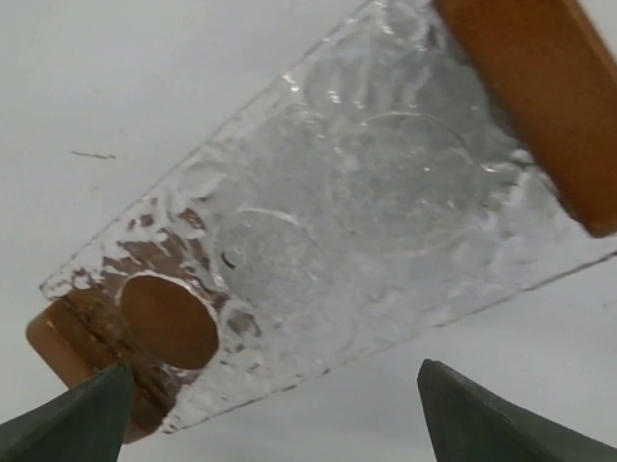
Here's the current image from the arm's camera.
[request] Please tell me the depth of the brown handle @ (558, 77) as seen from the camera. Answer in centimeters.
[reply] 8.5 cm.
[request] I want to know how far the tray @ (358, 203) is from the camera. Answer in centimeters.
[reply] 12.0 cm.
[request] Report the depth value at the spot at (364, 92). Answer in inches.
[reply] 4.2 in.
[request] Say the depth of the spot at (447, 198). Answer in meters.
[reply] 0.112 m.
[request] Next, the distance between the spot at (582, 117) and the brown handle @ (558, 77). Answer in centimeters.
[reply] 0.8 cm.
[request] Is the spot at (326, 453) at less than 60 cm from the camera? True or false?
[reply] True.
